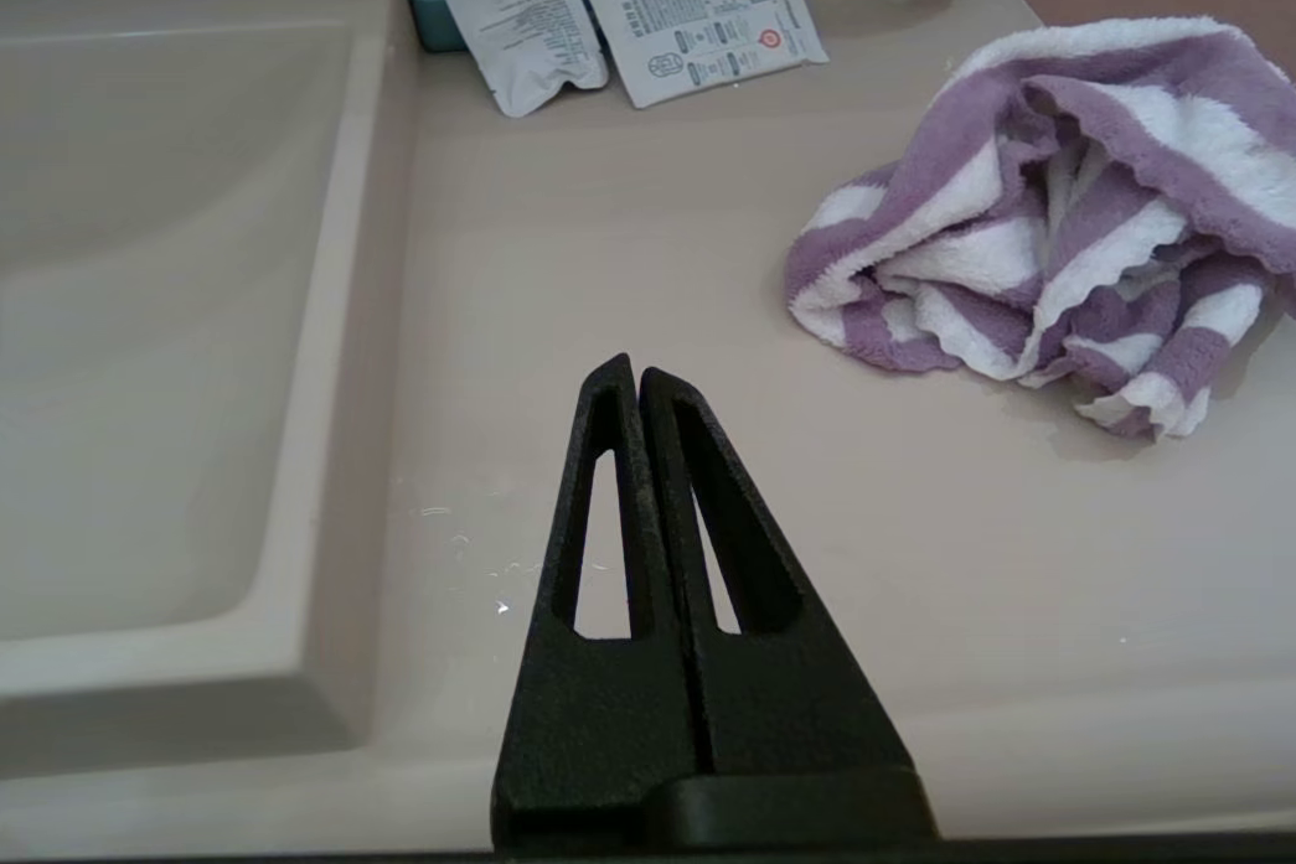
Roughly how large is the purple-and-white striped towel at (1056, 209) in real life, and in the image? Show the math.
True size ≈ 13.3 cm
Opposite edges: (941, 92), (1217, 372)
Size in pixels = √((1217 − 941)² + (372 − 92)²) = 393 px
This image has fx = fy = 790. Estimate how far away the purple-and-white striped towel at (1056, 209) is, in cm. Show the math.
Distance = focal length × true size ÷ size in pixels = 790 × 13.3 ÷ 393 = 26.7 cm
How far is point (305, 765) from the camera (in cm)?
22.8
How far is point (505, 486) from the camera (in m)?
0.28
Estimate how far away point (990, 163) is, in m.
0.28
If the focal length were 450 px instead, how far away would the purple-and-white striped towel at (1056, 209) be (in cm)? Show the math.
Distance = focal length × true size ÷ size in pixels = 450 × 13.3 ÷ 393 = 15.2 cm
